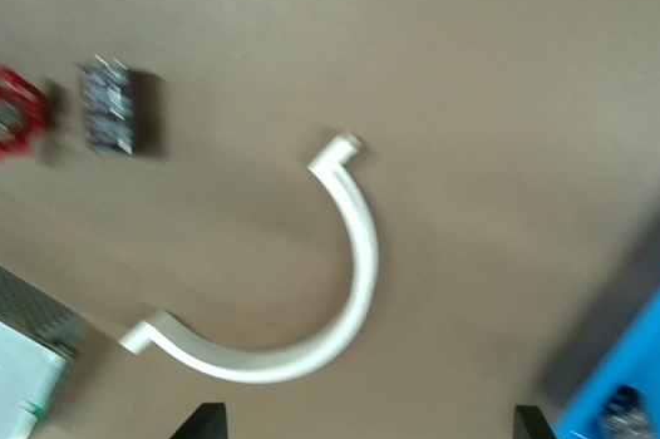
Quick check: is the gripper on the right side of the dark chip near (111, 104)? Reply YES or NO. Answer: YES
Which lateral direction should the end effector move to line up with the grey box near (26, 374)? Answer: left
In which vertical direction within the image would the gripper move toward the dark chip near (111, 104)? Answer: up
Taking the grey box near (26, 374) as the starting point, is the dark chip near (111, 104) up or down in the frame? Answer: up
